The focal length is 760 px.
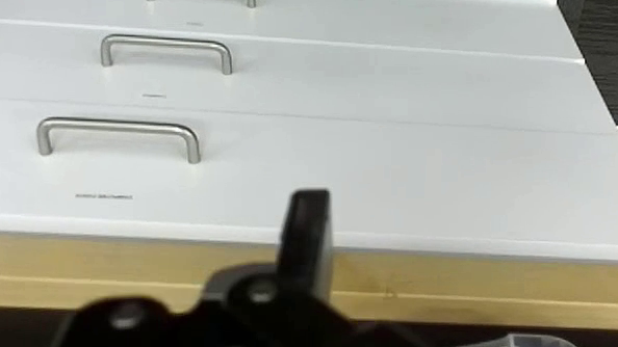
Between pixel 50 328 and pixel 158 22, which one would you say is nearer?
pixel 50 328

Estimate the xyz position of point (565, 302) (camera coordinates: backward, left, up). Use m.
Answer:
(-0.448, -0.154, -0.078)

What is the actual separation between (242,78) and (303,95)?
0.058 m

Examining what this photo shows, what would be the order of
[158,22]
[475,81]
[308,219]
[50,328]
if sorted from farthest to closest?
[158,22], [475,81], [50,328], [308,219]

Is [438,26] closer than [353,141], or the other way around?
[353,141]

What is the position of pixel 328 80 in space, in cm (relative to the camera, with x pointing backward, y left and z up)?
(-67.2, -1.8, 8.2)

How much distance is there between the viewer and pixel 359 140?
59.1 centimetres

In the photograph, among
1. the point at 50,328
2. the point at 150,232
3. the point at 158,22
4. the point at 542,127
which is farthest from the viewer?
the point at 158,22

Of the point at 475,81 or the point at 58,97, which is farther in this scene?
the point at 475,81

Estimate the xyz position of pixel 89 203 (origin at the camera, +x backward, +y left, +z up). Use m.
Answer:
(-0.518, 0.141, -0.019)

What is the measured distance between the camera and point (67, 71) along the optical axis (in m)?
0.668

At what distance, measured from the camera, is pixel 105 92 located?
0.640 metres

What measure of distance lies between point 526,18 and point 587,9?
0.528 m

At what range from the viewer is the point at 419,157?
0.574 m

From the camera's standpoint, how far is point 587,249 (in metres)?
0.488

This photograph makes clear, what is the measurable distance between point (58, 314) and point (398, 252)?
20.7 centimetres

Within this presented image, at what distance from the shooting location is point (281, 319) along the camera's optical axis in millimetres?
111

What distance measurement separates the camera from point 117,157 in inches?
22.14

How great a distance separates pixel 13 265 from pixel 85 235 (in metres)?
0.046

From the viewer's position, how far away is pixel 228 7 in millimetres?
797

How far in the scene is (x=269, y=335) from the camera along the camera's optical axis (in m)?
0.108

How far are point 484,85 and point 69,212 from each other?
1.200 ft

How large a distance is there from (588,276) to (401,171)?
0.155 meters
